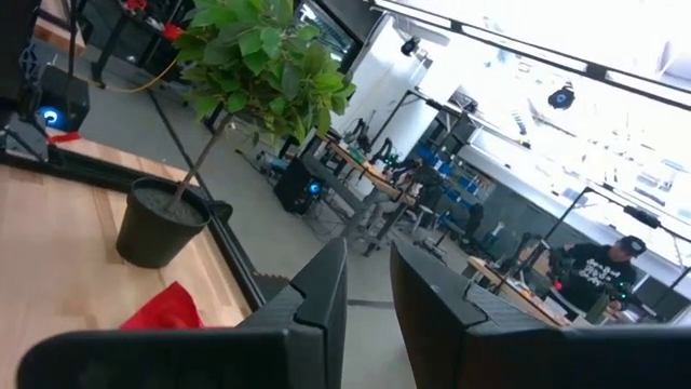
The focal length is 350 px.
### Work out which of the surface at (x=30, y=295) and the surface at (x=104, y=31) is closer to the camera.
That would be the surface at (x=30, y=295).

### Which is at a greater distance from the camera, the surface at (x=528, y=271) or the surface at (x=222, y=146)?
I think the surface at (x=222, y=146).

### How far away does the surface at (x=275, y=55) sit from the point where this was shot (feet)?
The camera is 1.3 ft from the surface at (x=275, y=55).

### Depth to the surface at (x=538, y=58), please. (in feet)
The surface at (x=538, y=58) sits about 9.0 ft away.

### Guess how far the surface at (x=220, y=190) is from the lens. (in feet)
Somewhere near 10.8 ft.

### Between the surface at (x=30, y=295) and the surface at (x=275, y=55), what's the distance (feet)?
~1.2 ft

